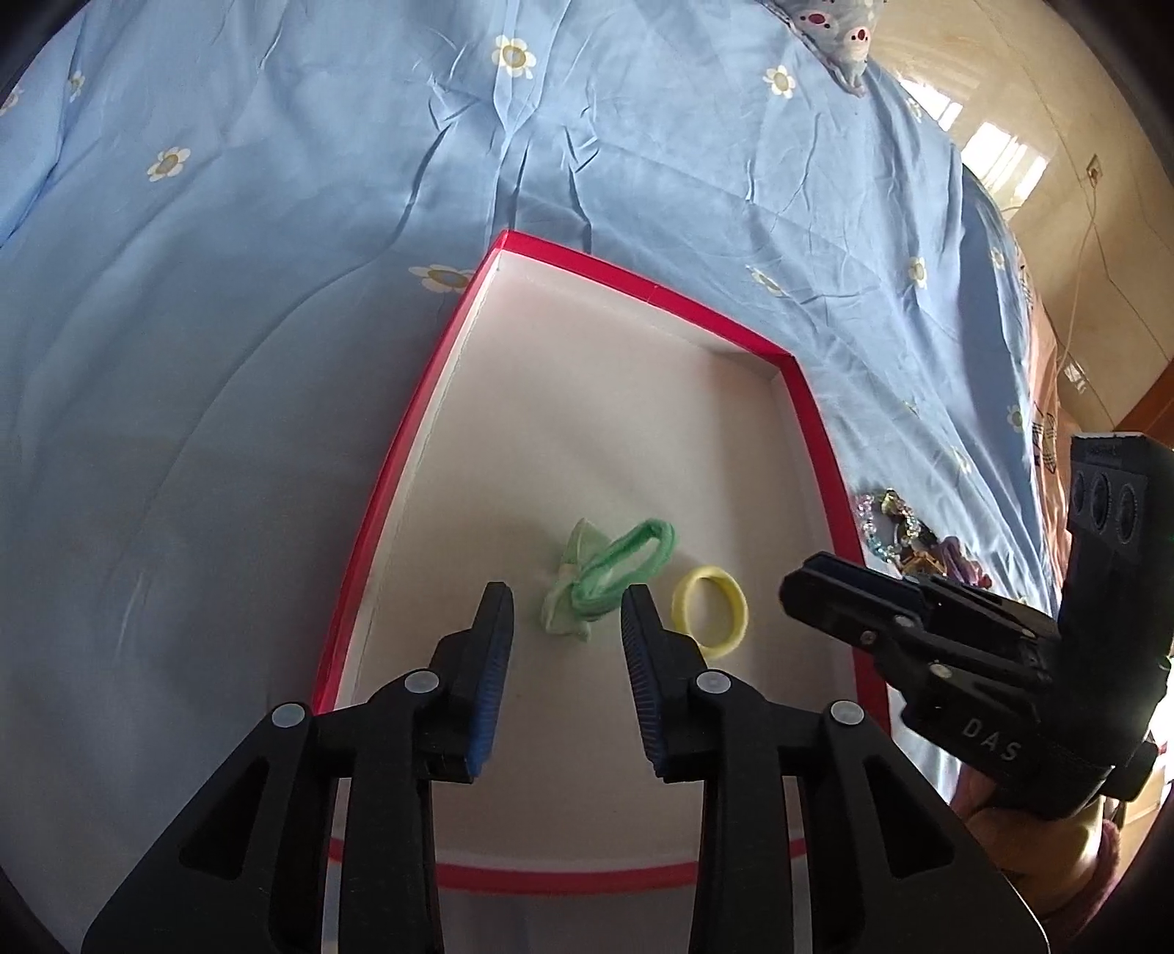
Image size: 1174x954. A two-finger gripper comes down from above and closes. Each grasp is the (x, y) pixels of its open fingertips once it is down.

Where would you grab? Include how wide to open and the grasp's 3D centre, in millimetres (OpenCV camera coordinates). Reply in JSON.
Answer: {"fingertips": [[456, 263], [503, 302]], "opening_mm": 38, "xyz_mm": [-44, -101, 210]}

